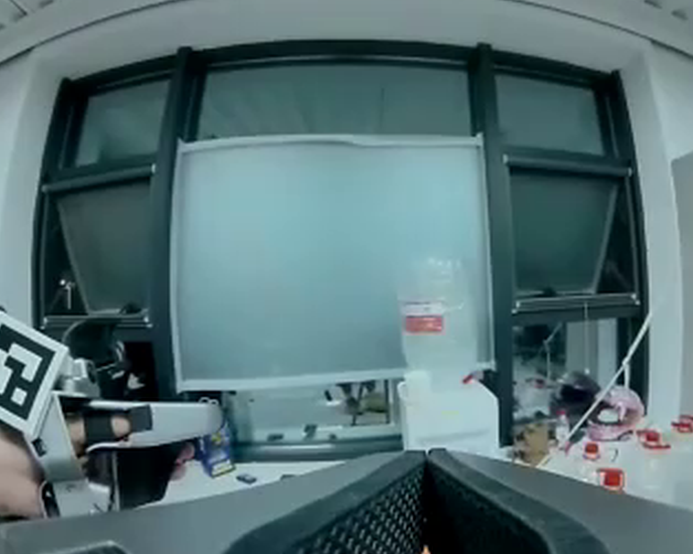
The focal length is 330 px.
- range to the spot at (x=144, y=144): 1.8 meters
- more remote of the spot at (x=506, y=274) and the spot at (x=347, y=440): The spot at (x=347, y=440)
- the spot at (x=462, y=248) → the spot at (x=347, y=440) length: 1.2 meters
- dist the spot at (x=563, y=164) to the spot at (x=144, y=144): 2.3 meters
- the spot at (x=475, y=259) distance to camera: 1.6 meters
